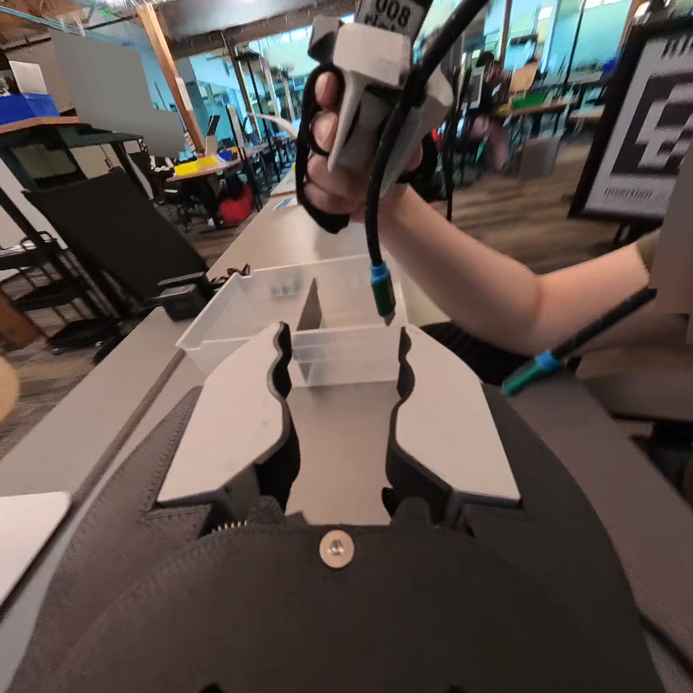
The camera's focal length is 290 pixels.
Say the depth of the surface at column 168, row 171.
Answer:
approx. 3.88 m
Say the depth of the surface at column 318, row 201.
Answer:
approx. 0.22 m
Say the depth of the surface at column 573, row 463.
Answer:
approx. 0.28 m
